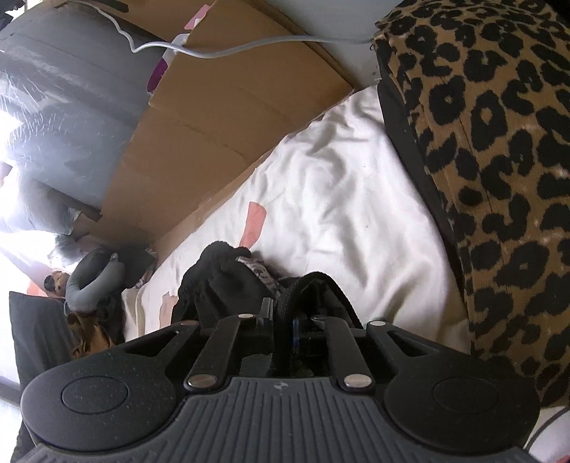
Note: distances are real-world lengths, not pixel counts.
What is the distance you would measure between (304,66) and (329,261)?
0.798 ft

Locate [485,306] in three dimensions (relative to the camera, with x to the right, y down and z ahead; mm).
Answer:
(101, 32, 98)

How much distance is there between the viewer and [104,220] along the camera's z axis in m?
0.70

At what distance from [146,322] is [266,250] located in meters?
0.44

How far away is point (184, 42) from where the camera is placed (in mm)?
237

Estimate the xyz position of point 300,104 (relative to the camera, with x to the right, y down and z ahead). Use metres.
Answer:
(0.028, -0.194, 0.338)

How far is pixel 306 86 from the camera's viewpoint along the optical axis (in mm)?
308

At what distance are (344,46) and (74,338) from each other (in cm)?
105.3

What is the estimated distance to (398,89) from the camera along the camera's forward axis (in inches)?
5.52

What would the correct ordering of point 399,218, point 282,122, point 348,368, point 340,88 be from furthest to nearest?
1. point 282,122
2. point 340,88
3. point 399,218
4. point 348,368

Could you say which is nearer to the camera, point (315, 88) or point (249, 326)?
point (249, 326)

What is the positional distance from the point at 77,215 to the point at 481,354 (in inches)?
38.21

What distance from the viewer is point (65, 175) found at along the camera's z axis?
554 millimetres

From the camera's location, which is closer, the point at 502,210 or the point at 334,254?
the point at 502,210

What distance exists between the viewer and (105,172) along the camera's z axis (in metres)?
0.56

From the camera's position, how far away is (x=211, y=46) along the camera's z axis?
9.58 inches

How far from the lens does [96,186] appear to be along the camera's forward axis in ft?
1.99

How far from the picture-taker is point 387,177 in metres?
0.21

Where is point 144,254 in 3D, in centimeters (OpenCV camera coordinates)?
(-44.5, 4.3, 77.2)

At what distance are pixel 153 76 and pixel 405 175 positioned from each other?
0.42 m

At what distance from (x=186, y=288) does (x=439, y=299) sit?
0.29 m

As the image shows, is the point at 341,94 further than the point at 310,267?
Yes

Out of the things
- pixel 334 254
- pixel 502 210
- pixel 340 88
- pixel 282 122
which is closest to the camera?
pixel 502 210
